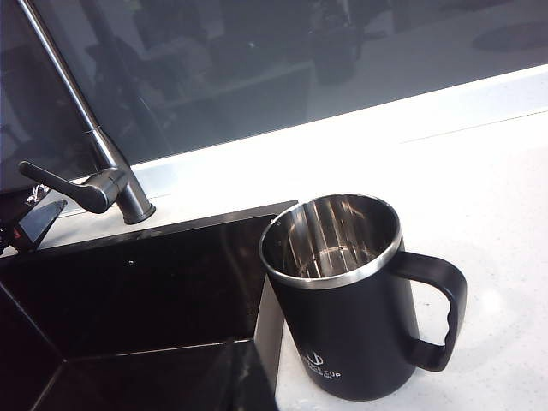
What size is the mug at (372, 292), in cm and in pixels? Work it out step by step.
Real size ≈ 12.6 cm
Edge pixels: (333, 194), (407, 380)
Size in pixels = sqrt((407 - 333)^2 + (380 - 194)^2) = 200 px
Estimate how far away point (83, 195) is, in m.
0.492
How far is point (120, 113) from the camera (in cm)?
58.8
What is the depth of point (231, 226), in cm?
48.1
